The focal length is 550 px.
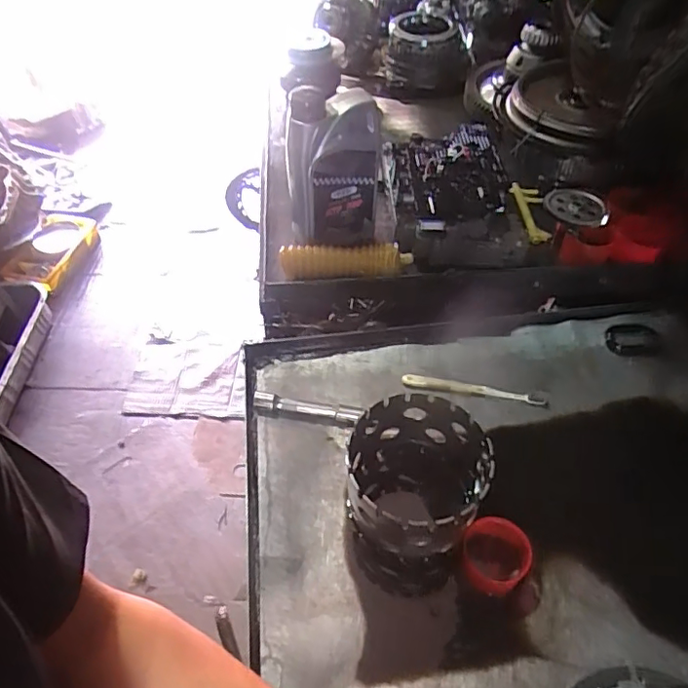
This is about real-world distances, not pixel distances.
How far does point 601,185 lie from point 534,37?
1.410ft

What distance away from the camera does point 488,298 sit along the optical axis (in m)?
0.77

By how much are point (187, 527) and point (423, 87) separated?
4.066 ft

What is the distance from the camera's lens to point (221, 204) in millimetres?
2345

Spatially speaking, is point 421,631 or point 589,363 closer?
point 421,631

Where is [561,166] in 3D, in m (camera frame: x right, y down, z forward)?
(0.324, -0.264, 0.821)

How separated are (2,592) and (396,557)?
405 millimetres

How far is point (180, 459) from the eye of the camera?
1.61 m

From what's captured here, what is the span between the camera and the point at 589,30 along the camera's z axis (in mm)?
647

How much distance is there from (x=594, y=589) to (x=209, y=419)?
1.32 m

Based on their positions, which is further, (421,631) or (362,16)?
(362,16)

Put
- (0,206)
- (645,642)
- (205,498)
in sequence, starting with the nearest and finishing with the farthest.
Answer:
(645,642), (205,498), (0,206)

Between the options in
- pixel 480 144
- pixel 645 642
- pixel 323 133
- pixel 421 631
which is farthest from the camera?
pixel 480 144

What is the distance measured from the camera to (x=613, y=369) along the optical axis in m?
0.74

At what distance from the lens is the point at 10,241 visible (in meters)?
2.28

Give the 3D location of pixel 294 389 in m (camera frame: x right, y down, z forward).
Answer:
(-0.066, 0.060, 0.737)

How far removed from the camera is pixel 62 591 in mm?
321

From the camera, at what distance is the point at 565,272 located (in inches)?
30.02

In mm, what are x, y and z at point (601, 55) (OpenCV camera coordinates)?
(325, -364, 696)

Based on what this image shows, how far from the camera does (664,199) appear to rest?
72.4 centimetres

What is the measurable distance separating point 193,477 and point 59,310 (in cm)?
98.7

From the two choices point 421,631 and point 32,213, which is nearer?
point 421,631

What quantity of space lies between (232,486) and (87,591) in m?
1.19
